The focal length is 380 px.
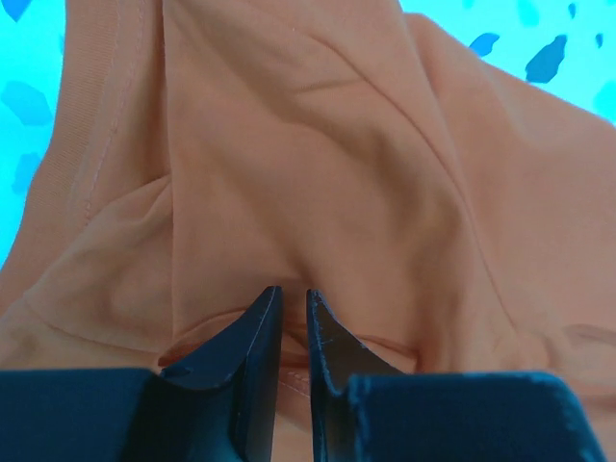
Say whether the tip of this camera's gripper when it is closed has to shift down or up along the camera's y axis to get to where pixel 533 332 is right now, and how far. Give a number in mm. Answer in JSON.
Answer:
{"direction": "down", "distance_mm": 21}

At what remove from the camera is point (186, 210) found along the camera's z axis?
140 mm

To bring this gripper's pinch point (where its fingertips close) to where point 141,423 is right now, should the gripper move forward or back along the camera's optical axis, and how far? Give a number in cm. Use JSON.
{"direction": "back", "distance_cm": 10.5}

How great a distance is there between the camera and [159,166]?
0.14 metres

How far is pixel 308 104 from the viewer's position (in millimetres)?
139

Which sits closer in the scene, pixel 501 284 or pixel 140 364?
pixel 140 364

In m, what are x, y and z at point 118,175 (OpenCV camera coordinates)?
(-0.072, -0.022, 0.138)

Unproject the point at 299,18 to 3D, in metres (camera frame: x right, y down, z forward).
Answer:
(-0.005, -0.078, 0.134)

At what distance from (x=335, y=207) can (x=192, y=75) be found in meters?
0.07

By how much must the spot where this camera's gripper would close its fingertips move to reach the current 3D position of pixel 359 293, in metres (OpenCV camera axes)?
(0.027, 0.000, 0.008)

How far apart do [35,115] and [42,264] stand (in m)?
0.06

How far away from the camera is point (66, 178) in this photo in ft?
0.45

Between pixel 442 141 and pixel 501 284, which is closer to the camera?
pixel 442 141

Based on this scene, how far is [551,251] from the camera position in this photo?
0.17 metres

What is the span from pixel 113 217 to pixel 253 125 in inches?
2.42

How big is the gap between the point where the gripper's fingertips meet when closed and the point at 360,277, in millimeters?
29

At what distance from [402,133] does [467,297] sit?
0.231 ft

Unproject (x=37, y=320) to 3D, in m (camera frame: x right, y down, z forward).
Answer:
(-0.100, 0.031, 0.133)

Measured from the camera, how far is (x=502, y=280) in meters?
0.17

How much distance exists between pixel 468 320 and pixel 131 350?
134 millimetres

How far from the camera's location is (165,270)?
14.4 centimetres

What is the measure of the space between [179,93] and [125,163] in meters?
0.03

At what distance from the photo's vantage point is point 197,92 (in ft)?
0.45

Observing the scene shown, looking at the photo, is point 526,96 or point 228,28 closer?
point 228,28

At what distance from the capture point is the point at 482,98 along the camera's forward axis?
0.15m
